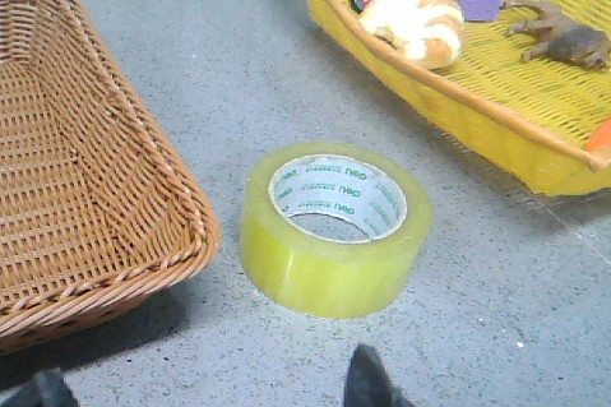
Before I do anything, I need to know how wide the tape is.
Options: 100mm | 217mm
100mm

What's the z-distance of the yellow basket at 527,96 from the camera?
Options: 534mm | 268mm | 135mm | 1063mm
534mm

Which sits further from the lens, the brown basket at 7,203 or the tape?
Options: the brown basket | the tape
the brown basket

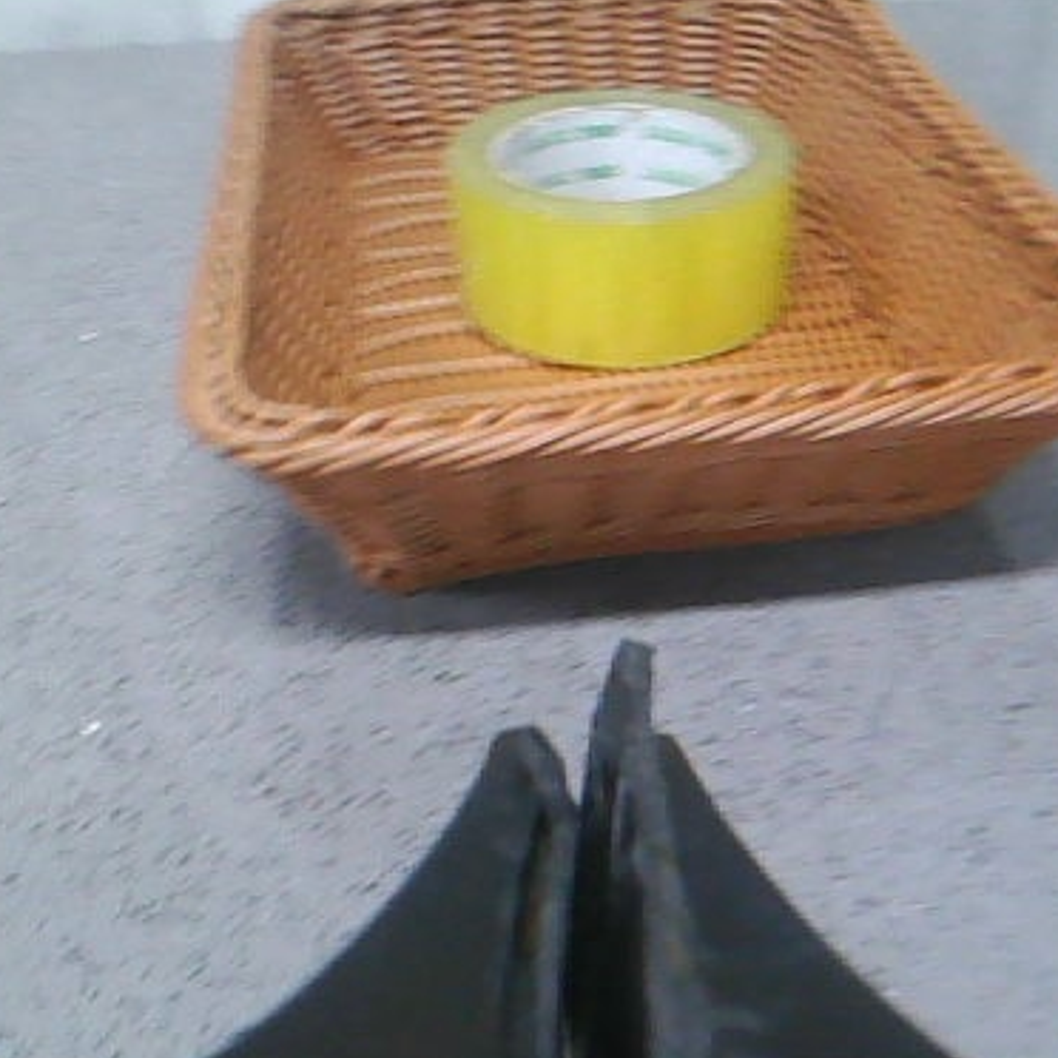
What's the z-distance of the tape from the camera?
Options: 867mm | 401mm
401mm

